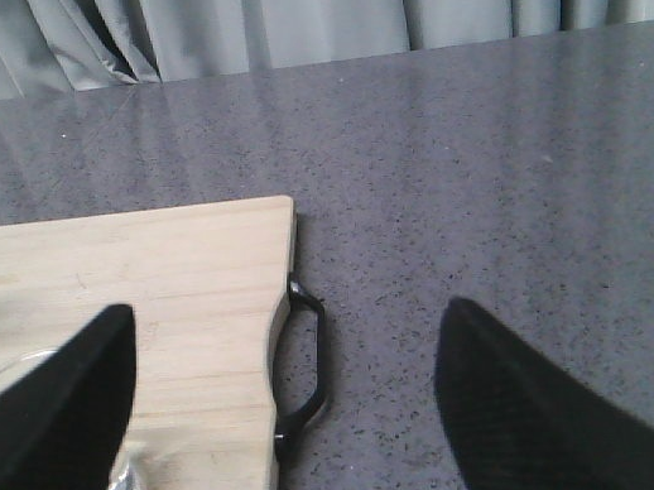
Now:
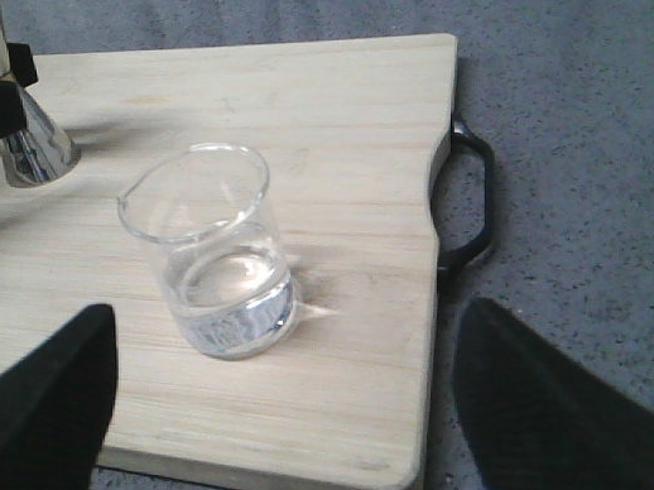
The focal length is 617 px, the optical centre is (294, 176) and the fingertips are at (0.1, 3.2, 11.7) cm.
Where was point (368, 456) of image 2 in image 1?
out of view
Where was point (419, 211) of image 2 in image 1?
[259, 379]
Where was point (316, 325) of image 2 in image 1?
out of view
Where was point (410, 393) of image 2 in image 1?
out of view
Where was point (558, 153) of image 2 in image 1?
[381, 303]
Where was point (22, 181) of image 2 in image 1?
out of view
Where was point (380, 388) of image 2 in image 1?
out of view
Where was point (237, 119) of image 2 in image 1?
[89, 295]
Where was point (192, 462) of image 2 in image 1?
out of view
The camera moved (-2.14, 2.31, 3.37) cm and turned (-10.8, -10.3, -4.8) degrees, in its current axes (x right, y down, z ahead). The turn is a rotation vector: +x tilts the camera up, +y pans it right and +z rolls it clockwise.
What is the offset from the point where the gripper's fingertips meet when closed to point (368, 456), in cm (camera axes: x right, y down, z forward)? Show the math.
In image 1: out of view, so can't triangulate
Depth ≈ 17.8 cm
Right of the camera = (x − centre x) × depth / focal length = (368 − 294) × 17.8 / 617 = 2.1 cm
Down from the camera = (y − centre y) × depth / focal length = (456 − 176) × 17.8 / 617 = 8.1 cm
Offset = (right, down, depth) − fingertips = (2.1, 8.1, 17.8) − (0.1, 3.2, 11.7) = (2.0, 4.9, 6.1) cm
Is that point where the fingertips would close? no
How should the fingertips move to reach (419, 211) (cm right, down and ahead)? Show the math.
In image 1: (259, 379)
Lens distortion: small
Without the rotation = (259, 379) rotated by (10.8, 10.3, 4.8) degrees = (358, 258)
Disparity in x = 358 − 419 = -61 px
Pixels from centre = 358 − 294 = 64 px
Depth = (focal length × move right − pixels from centre × move ahead) / disparity = (617 × (-2.14) − 64 × 3.37) / (-61) = (-1320.38 − 215.68) / (-61) = -1536.06 / (-61) = 25.2 cm
Right of the camera = (x − centre x) × depth / focal length = (419 − 294) × 25.2 / 617 = 5.1 cm
Down from the camera = (y − centre y) × depth / focal length = (211 − 176) × 25.2 / 617 = 1.4 cm
Offset = (right, down, depth) − fingertips = (5.1, 1.4, 25.2) − (0.1, 3.2, 11.7) = (5.0, -1.8, 13.5) cm
Is that point where the fingertips would close? no
